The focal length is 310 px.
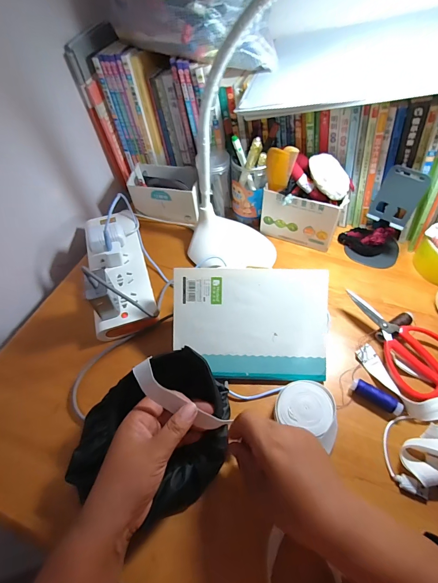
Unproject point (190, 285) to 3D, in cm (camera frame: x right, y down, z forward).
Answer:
(-3.7, -0.8, 40.0)

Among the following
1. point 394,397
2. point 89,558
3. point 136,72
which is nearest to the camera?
point 89,558

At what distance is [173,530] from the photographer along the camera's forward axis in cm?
32.1

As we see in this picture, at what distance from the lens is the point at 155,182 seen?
526 mm

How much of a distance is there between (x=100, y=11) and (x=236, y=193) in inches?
13.00

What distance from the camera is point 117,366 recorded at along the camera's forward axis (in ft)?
1.414

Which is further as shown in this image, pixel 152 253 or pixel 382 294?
pixel 152 253

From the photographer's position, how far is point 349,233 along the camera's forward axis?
1.773 ft

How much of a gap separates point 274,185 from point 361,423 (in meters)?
0.351

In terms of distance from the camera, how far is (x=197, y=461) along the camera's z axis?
0.339 meters

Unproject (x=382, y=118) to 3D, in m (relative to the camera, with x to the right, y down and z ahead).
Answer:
(0.219, -0.233, 0.418)

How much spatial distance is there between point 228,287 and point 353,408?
8.47 inches

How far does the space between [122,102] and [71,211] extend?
7.93 inches

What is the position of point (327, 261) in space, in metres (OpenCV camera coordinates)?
(0.183, -0.050, 0.525)

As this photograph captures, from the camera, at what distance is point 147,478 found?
0.879 feet

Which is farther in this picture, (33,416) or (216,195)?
(216,195)

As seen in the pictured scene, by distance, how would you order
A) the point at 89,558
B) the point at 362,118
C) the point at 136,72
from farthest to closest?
the point at 136,72, the point at 362,118, the point at 89,558

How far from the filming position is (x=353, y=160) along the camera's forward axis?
46.9 centimetres

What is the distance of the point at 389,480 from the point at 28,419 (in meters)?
0.431

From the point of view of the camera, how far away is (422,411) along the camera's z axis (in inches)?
14.52

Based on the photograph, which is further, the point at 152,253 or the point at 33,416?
the point at 152,253

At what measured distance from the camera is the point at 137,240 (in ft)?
1.737

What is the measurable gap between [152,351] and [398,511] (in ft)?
1.094
